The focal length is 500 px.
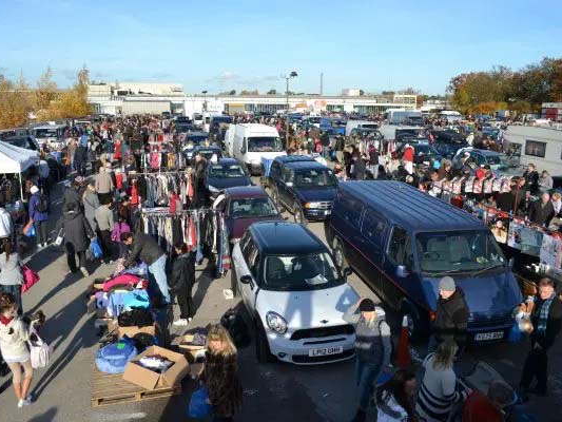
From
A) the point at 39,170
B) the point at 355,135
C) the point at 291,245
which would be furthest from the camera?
the point at 355,135

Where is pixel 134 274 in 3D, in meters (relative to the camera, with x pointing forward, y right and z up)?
(9.08, -2.68, -1.16)

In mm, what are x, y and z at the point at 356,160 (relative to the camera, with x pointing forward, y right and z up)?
(19854, 3004, 1984)

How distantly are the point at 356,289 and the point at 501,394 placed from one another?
246 inches

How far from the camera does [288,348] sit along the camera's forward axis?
7.16m

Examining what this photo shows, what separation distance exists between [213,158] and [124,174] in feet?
12.8

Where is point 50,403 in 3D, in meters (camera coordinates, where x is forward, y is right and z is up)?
(6.52, -3.04, -2.53)

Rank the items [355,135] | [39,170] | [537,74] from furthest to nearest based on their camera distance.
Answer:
1. [537,74]
2. [355,135]
3. [39,170]

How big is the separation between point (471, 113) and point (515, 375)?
72.5 m

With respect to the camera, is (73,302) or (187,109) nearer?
(73,302)

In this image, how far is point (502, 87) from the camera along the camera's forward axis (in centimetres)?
7341

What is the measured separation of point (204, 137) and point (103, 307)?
20272 mm

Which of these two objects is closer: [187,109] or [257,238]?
[257,238]

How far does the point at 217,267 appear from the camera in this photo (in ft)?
36.9

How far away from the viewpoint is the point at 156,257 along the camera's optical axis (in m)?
9.10

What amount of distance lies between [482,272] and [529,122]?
25302 millimetres

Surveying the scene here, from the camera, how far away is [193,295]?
33.9 ft

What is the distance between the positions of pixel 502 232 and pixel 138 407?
8418 mm

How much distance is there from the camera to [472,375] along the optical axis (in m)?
5.87

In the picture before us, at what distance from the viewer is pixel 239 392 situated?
5.09 m

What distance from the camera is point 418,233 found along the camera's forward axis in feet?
27.8

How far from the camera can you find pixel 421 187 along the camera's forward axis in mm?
16319

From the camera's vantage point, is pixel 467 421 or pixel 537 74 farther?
pixel 537 74
